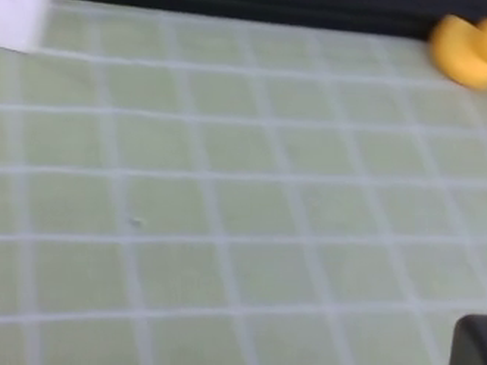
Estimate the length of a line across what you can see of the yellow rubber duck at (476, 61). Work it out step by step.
True size ~ 4.0 cm
Edges: (475, 89), (479, 26)
Apparent size = sqrt((479 - 475)**2 + (89 - 26)**2) = 63 px
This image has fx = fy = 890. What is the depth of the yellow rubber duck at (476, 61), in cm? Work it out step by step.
Depth = focal length * true size / apparent size = 890 * 4.0 / 63 = 56.5 cm
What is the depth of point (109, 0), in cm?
52.3
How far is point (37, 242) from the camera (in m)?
0.399
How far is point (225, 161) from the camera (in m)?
0.466
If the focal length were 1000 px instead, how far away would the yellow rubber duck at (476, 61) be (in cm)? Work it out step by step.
Depth = focal length * true size / apparent size = 1000 * 4.0 / 63 = 63.5 cm
